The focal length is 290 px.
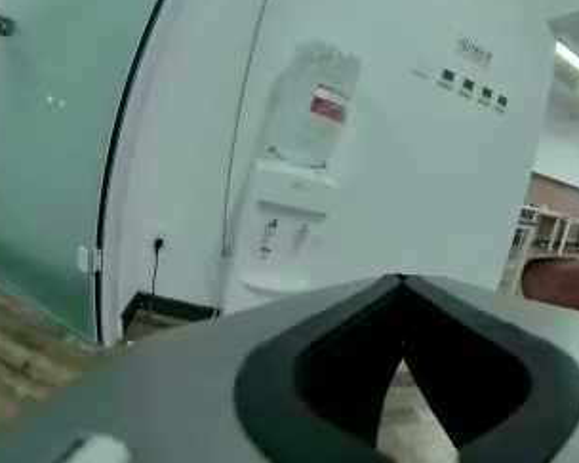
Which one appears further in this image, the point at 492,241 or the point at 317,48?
the point at 492,241

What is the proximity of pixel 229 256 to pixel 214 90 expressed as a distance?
26.89 inches

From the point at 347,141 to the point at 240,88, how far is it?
485 millimetres

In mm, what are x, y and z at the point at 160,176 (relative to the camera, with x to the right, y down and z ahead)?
(-528, -199, 1209)

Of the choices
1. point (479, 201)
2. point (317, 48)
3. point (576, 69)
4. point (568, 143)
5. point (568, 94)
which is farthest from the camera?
point (568, 143)

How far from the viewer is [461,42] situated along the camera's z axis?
979 millimetres

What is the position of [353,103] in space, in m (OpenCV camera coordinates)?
(0.243, -0.522, 1.097)

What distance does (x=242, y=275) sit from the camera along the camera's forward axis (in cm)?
103.1

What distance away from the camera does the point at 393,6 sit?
0.934 meters

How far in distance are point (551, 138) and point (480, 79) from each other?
337.9 cm

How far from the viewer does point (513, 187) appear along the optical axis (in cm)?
126.1

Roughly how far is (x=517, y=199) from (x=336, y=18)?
1380 mm

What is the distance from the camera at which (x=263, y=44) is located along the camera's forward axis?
101.2 centimetres

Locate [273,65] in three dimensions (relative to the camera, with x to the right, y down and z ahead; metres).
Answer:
(-0.099, -0.633, 1.042)

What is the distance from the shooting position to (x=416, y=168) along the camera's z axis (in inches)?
47.35

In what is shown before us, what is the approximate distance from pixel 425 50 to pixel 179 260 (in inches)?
56.48

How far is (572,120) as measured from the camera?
2.751 meters

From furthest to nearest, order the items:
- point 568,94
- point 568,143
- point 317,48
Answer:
point 568,143 → point 568,94 → point 317,48

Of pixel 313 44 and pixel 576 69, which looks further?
pixel 576 69

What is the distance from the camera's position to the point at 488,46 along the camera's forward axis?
979 mm

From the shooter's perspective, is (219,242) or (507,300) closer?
(507,300)

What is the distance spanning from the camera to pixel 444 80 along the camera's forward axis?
41.44 inches

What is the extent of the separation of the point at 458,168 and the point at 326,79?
0.818m
